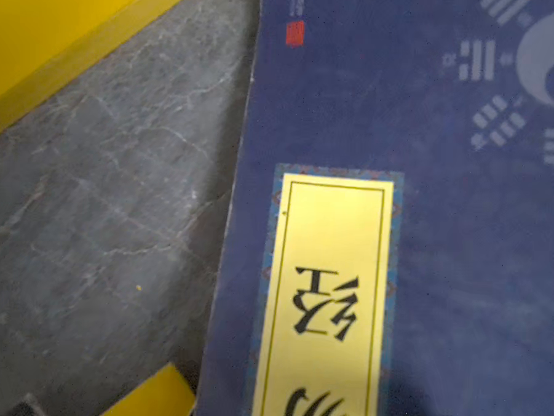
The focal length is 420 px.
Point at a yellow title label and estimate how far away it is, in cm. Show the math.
Position in the image: (314, 410)
Edge pixels: (255, 378), (378, 387)
Span in pixels = sqrt((378 - 255)^2 + (387 - 378)^2) = 123 px
True span ≈ 3.1 cm
Depth = focal length * true span / span in pixels = 420 * 3.1 / 123 = 10.6 cm
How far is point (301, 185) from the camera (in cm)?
11.3
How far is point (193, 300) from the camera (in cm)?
12.7
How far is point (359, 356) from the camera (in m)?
0.103
